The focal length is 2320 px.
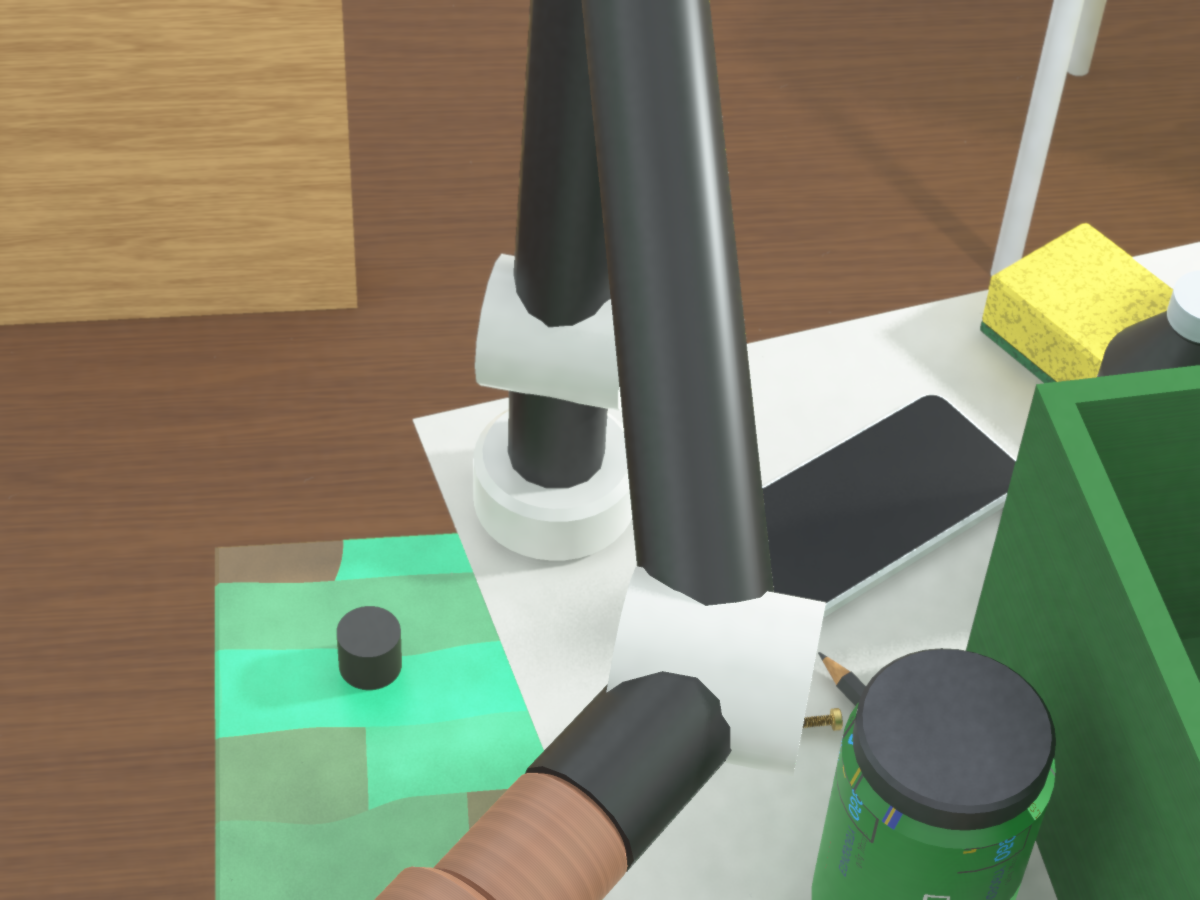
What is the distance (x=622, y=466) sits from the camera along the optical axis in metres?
1.03

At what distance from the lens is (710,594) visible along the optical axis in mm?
719

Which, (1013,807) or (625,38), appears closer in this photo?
(625,38)

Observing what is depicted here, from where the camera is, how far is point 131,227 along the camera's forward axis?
7.574ft

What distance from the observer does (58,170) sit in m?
2.24

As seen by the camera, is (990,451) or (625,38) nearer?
(625,38)

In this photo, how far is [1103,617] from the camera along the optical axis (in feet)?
2.78

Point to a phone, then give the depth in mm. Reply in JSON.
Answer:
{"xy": [881, 501], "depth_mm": 1060}

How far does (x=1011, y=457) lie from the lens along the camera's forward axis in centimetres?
108.2

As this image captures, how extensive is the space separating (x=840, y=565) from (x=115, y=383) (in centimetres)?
144.6

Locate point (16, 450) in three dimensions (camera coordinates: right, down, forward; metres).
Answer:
(-0.574, 0.000, 2.280)

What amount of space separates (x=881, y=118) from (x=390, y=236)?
0.59 metres

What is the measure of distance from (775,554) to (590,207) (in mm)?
205

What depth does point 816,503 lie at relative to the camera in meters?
1.06

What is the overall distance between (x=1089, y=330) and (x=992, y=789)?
0.35 meters

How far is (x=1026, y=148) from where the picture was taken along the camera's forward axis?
2.36m

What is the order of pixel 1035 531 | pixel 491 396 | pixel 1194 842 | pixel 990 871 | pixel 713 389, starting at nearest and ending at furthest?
pixel 713 389 → pixel 1194 842 → pixel 990 871 → pixel 1035 531 → pixel 491 396

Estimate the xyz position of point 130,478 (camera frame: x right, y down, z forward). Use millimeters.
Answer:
(-458, 28, 2262)
